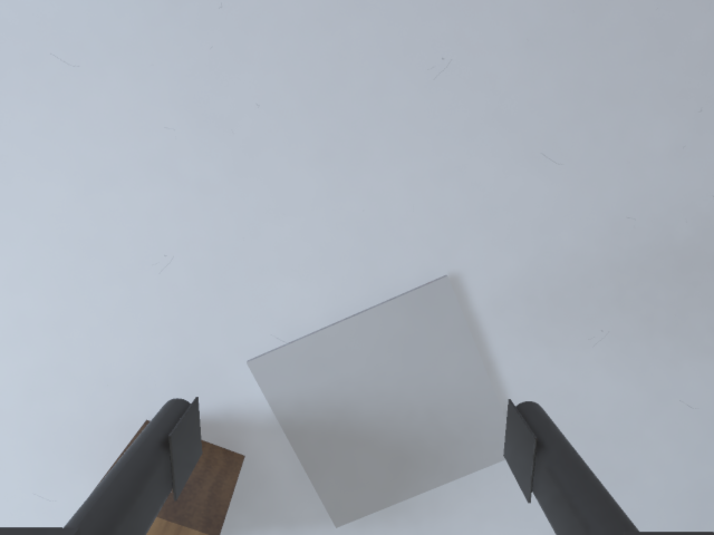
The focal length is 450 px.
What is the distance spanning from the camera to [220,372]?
0.749 feet

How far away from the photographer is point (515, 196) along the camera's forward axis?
0.214m

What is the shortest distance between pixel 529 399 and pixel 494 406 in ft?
0.064

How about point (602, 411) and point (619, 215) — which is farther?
point (602, 411)

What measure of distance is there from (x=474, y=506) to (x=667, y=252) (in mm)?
169

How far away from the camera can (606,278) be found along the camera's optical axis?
0.738ft

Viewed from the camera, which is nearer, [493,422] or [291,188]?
[291,188]

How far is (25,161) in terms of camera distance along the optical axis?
0.662 feet

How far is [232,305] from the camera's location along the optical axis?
221 millimetres

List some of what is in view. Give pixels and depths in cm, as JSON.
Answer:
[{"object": "tile", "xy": [385, 402], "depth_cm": 23.3}]

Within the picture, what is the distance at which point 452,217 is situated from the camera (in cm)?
21.5

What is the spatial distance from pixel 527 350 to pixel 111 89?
0.231 metres

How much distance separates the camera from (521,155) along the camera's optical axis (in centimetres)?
21.0

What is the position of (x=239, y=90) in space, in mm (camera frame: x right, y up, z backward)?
(-52, 78, -199)

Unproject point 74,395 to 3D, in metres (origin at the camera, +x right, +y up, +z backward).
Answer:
(-0.143, -0.064, -0.228)

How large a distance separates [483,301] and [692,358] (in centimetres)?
11.7

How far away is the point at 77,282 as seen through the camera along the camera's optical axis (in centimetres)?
21.5
